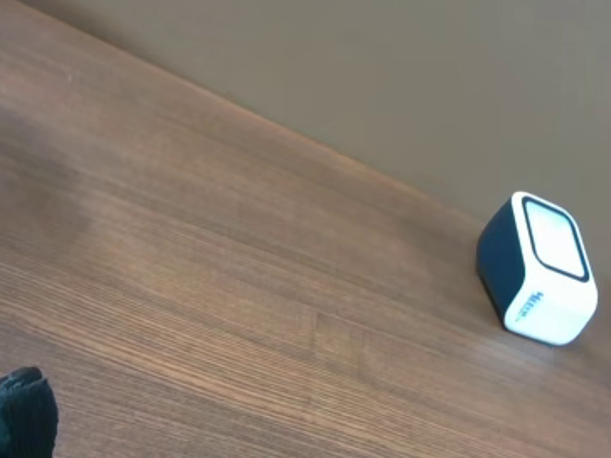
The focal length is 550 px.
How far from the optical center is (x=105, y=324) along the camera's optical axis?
1.021 feet

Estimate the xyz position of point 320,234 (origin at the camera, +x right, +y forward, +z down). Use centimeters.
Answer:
(1.4, 48.2, 0.5)

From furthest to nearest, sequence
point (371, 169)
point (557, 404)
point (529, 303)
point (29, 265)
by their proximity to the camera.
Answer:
1. point (371, 169)
2. point (529, 303)
3. point (557, 404)
4. point (29, 265)

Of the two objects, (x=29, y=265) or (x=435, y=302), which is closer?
(x=29, y=265)

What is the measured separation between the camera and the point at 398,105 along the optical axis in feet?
2.00

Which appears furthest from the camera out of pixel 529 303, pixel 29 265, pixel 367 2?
pixel 367 2

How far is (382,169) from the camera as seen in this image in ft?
2.15

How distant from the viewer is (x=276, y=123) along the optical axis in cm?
62.2

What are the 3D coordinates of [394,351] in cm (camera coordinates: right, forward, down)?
(6.6, 40.3, 8.9)

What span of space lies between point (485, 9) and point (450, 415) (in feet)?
1.32

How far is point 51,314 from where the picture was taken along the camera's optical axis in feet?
0.99

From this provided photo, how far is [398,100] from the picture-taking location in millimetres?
606

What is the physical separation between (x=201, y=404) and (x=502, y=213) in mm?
358

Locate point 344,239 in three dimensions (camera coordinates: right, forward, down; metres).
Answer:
(0.036, 0.494, 0.009)

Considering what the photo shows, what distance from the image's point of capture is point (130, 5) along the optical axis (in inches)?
22.67

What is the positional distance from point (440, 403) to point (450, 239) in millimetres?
243

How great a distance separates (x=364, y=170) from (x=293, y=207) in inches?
6.37

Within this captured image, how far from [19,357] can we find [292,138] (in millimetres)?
391

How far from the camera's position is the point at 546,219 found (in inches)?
20.53

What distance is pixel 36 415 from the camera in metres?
0.09

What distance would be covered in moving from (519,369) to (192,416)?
0.954 feet

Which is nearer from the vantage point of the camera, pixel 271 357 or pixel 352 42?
pixel 271 357

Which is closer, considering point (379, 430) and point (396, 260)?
point (379, 430)
